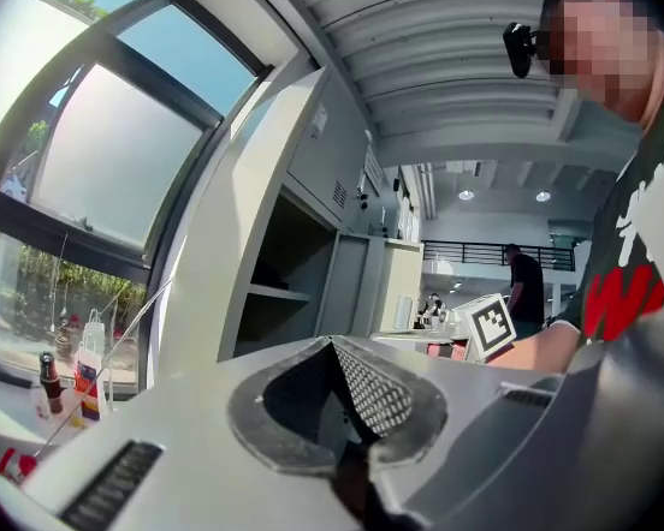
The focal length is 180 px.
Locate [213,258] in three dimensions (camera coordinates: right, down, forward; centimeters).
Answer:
(-24.9, -1.1, 34.2)

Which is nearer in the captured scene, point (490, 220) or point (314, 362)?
point (314, 362)

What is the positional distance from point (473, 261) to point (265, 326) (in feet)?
23.991

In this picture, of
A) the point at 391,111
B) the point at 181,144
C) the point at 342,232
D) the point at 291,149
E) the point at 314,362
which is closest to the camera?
the point at 314,362

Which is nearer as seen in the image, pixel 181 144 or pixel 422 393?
pixel 422 393

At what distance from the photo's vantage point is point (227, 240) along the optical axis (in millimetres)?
327

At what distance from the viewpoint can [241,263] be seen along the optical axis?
0.285m

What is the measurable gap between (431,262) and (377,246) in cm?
709.9

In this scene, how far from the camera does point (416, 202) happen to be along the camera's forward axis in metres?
5.760

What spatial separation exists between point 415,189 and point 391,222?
16.914ft

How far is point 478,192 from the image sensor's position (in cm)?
452.4

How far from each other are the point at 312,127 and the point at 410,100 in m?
1.584

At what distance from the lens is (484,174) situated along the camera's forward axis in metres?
3.843

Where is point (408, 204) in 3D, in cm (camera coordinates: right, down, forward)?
(257.2, -201.0, 565.0)

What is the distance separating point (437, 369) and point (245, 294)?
299 millimetres

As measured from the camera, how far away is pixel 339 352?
3.88 inches

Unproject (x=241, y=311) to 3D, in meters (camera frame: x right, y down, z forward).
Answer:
(-0.155, 0.082, 0.291)

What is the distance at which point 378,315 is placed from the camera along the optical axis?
48.3 centimetres

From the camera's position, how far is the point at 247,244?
29.1 cm

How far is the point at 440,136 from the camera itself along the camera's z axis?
134.3cm

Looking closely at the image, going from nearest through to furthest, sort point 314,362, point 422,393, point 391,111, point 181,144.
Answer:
1. point 422,393
2. point 314,362
3. point 181,144
4. point 391,111

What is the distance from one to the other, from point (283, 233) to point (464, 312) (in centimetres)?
60.5

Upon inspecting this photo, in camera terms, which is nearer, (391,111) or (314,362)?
(314,362)
